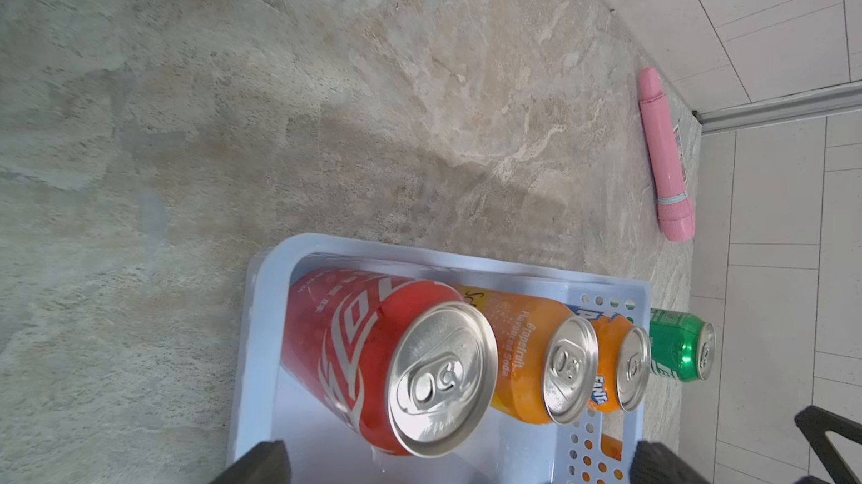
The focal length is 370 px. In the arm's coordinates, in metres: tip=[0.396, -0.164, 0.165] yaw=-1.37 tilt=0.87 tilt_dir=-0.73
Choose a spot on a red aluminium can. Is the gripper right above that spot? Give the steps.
Red aluminium can: at (394, 355)
Spot straight below the gripper: (381, 407)
Offset right in the image ≈ 0.003 m
Offset up in the image ≈ 0.016 m
Image right, in the arm's axes = (cos(yaw), sin(yaw)) = (cos(-1.37), sin(-1.37)) = (0.199, -0.980)
Image up, in the arm's axes = (-sin(yaw), cos(yaw)) = (0.980, 0.199)
Move = offset right · image right + offset up · image up = 0.003 · (0.199, -0.980) + 0.016 · (0.980, 0.199) = (0.016, 0.000) m
Target = tip + move = (0.396, -0.164) + (0.016, 0.000) = (0.412, -0.164) m
Distance to move = √(0.016² + 0.000²) = 0.016 m
Lined up (within 0.02 m)? 0.016 < 0.02, so yes
